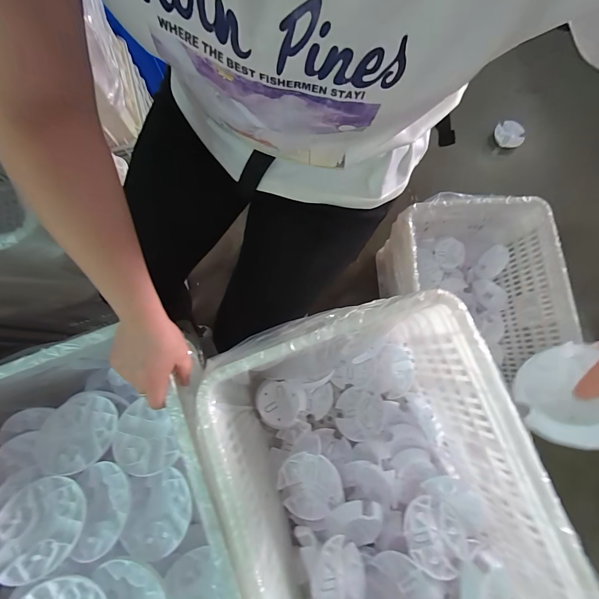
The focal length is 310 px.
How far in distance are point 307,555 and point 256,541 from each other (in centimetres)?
13.8

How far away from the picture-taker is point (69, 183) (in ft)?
0.86

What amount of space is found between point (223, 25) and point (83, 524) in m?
0.54

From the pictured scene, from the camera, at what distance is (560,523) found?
360mm

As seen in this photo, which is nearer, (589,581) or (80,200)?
(80,200)

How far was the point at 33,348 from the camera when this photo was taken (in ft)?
1.28

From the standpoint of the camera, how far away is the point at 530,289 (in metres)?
0.82

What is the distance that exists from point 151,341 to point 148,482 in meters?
0.22

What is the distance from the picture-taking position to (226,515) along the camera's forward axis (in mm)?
357

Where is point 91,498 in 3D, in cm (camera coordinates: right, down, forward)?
(-27.7, 26.5, 41.1)

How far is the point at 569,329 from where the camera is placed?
0.71 metres

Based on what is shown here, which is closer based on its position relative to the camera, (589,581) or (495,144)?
(589,581)

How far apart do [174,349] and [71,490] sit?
0.787ft

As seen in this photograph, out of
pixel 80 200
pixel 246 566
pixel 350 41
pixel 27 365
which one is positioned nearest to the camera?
pixel 350 41

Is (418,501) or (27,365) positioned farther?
(418,501)

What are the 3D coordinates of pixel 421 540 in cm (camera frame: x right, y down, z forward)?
(19.5, 38.6, 49.4)

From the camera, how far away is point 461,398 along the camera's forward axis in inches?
18.25

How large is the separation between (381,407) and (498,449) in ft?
0.72

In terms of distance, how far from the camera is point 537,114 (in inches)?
42.54

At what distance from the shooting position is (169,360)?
0.38 metres

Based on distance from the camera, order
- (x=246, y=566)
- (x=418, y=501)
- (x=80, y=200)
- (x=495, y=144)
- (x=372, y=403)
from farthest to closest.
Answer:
(x=495, y=144), (x=372, y=403), (x=418, y=501), (x=246, y=566), (x=80, y=200)

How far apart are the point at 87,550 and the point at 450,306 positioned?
548 millimetres

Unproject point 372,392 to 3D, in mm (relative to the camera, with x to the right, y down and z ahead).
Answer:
(149, 192, 632)
